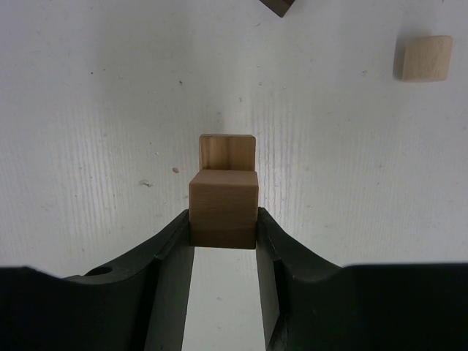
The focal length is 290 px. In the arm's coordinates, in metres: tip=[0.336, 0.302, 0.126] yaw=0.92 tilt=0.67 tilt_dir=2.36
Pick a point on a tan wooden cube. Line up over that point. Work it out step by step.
Tan wooden cube: pixel (223, 208)
Spot straight below the gripper: (225, 214)
Gap right in the picture ≈ -0.001 m
Gap up in the picture ≈ 0.010 m
Picture right, in the arm's axes = (cos(yaw), sin(yaw)) = (cos(0.92), sin(0.92)) = (0.606, 0.796)
Picture up, in the arm's axes = (-sin(yaw), cos(yaw)) = (-0.796, 0.606)
Move = gap right · picture right + gap up · picture up = -0.001 · (0.606, 0.796) + 0.010 · (-0.796, 0.606) = (-0.009, 0.005) m
Goal = tip + move = (0.336, 0.302) + (-0.009, 0.005) = (0.327, 0.307) m
Length of the move = √((-0.009)² + 0.005²) = 0.010 m
Lined up before moving (within 0.02 m)? 0.010 < 0.02, so yes
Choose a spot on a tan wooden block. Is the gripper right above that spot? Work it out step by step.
Tan wooden block: pixel (428, 54)
Spot straight below the gripper: (225, 214)
Gap right in the picture ≈ 0.154 m
Gap up in the picture ≈ 0.092 m
Picture right, in the arm's axes = (cos(yaw), sin(yaw)) = (cos(0.92), sin(0.92)) = (0.606, 0.796)
Picture up, in the arm's axes = (-sin(yaw), cos(yaw)) = (-0.796, 0.606)
Move = gap right · picture right + gap up · picture up = 0.154 · (0.606, 0.796) + 0.092 · (-0.796, 0.606) = (0.020, 0.178) m
Goal = tip + move = (0.336, 0.302) + (0.020, 0.178) = (0.356, 0.480) m
Length of the move = √(0.020² + 0.178²) = 0.179 m
Lined up (within 0.02 m)? 0.179 ≥ 0.02, so no
